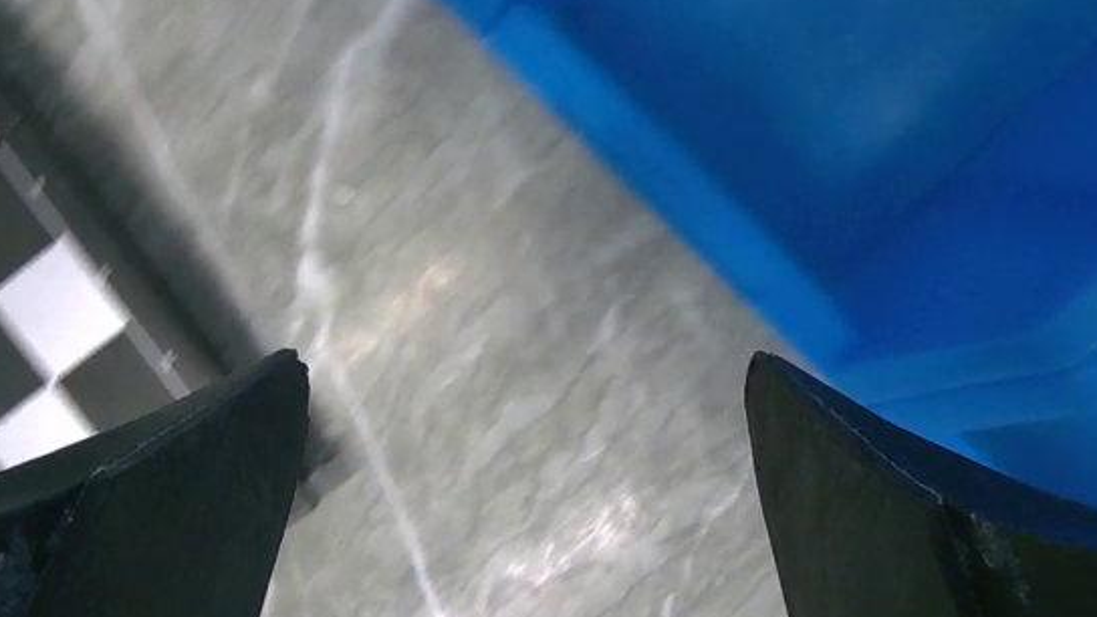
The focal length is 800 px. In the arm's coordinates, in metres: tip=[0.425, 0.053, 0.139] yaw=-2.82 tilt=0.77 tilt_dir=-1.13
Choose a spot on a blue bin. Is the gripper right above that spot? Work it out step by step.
Blue bin: at (864, 29)
Where the gripper would land: (584, 288)
Offset right in the picture: about 0.088 m
Offset up in the picture: about 0.084 m
Picture right, in the arm's axes = (cos(yaw), sin(yaw)) = (cos(-2.82), sin(-2.82)) = (-0.949, -0.316)
Picture up, in the arm's axes = (-sin(yaw), cos(yaw)) = (0.316, -0.949)
Move = offset right * picture right + offset up * picture up = 0.088 * (-0.949, -0.316) + 0.084 * (0.316, -0.949) = (-0.057, -0.108) m
New position = tip + move = (0.425, 0.053) + (-0.057, -0.108) = (0.368, -0.055) m
Distance to move = sqrt((-0.057)^2 + (-0.108)^2) = 0.122 m
Lined up (within 0.02 m)? 0.122 >= 0.02, so no
